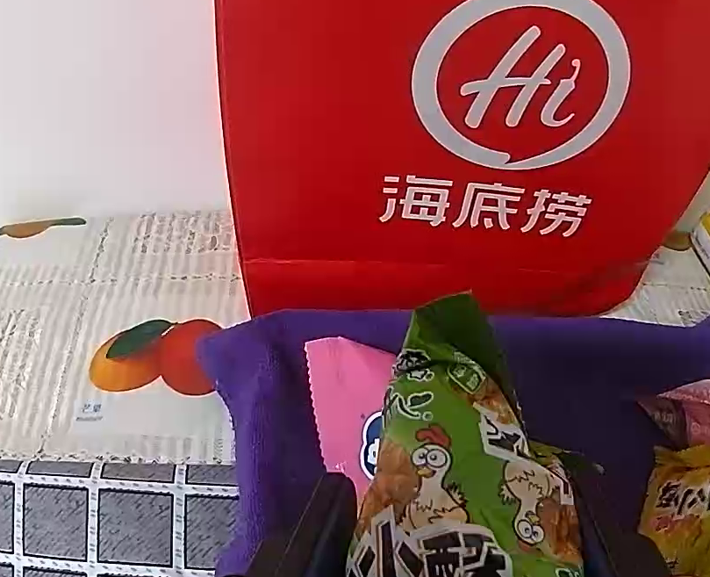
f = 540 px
Please report the distance between the lens and the point at x=40, y=393.
Options: 0.062 meters | 0.257 meters | 0.126 meters
=> 0.257 meters
Please report the distance between the lens and the point at x=55, y=489.
Options: 0.792 meters | 0.414 meters | 0.216 meters | 1.516 meters
=> 0.216 meters
Please report the distance between the lens and the point at x=603, y=518.
Options: 0.082 meters | 0.157 meters
=> 0.082 meters
Please report the distance between the lens and the point at x=252, y=519.
Options: 0.189 meters | 0.269 meters
=> 0.189 meters
